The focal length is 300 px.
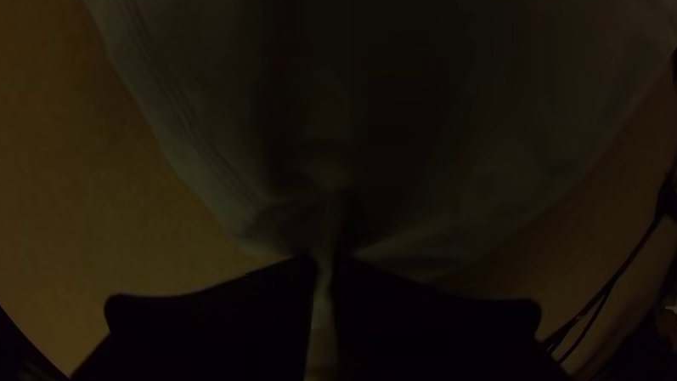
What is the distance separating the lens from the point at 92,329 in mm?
119

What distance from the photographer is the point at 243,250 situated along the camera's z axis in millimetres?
107

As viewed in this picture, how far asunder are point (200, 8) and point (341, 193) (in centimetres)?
7.5

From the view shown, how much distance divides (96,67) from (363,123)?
10.3cm

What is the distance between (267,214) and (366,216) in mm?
33

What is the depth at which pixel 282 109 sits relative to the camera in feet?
0.273

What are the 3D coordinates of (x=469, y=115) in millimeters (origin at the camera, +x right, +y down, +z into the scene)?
(48, -27, 98)

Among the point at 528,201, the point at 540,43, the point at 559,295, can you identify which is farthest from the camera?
the point at 559,295

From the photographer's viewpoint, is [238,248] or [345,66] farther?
[238,248]

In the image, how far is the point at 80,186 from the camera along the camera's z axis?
0.090 m

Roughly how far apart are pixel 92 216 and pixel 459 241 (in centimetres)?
16.4

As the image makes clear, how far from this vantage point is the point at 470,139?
103 mm

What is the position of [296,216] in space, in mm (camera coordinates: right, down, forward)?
(-14, 9, 96)

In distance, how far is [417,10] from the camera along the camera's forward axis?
7.7cm

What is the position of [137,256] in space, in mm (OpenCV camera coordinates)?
(-88, 30, 105)

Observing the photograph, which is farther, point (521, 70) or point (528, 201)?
point (528, 201)

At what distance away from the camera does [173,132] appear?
9.0 centimetres

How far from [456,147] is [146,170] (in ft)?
0.381

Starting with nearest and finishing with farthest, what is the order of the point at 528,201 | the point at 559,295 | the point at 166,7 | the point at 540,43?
the point at 166,7, the point at 540,43, the point at 528,201, the point at 559,295

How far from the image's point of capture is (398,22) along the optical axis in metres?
0.078

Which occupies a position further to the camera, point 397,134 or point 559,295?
point 559,295

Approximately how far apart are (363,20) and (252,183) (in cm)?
6.1

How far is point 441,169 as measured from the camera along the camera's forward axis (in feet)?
0.342
